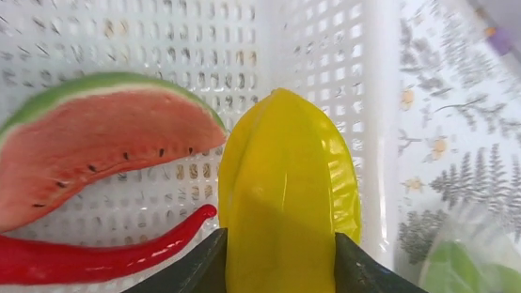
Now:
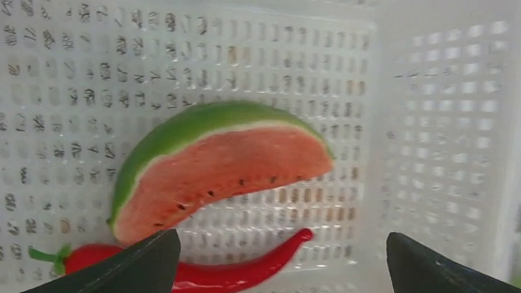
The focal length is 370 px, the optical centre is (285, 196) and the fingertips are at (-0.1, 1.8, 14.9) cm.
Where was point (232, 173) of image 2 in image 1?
[111, 144]
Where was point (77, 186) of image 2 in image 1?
out of view
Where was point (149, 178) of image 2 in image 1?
[10, 151]
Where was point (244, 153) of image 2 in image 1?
[116, 121]
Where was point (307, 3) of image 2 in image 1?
out of view
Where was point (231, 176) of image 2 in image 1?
[111, 148]
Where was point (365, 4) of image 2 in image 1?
out of view
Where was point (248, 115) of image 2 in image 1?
[112, 79]
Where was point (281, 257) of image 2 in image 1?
[183, 235]
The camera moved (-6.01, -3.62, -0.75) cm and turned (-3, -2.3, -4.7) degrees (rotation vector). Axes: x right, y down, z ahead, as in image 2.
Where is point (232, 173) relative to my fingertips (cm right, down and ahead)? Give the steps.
Same point in image 1: (111, 144)
Lens distortion: small
Corrected for the turn = (111, 144) rotated by (3, 2.3, 4.7) degrees = (133, 112)
Parallax in x = 133 - 232 = -99 px
Pixels from centre = 133 - 285 = -152 px
Depth = (focal length × move right - pixels from centre × move ahead) / parallax = (370 × (-6.01) - (-152) × (-0.75)) / (-99) = (-2223.7 - 114) / (-99) = -2337.7 / (-99) = 23.6 cm
Right of the camera = (x - centre x) × depth / focal length = (232 - 285) × 23.6 / 370 = -3.4 cm
Down from the camera = (y - centre y) × depth / focal length = (173 - 196) × 23.6 / 370 = -1.5 cm
Offset = (right, down, depth) - fingertips = (-3.4, -1.5, 23.6) - (-0.1, 1.8, 14.9) = (-3.3, -3.3, 8.7) cm
Would closing now pinch that exact spot? no
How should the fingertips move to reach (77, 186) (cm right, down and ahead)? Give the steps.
Same point in image 1: out of view, so can't triangulate
Estimated depth ≈ 23.1 cm
Right of the camera = (x - centre x) × depth / focal length = (77 - 285) × 23.1 / 370 = -13.0 cm
Down from the camera = (y - centre y) × depth / focal length = (186 - 196) × 23.1 / 370 = -0.6 cm
Offset = (right, down, depth) - fingertips = (-13.0, -0.6, 23.1) - (-0.1, 1.8, 14.9) = (-12.9, -2.4, 8.2) cm
Would closing now pinch that exact spot? no
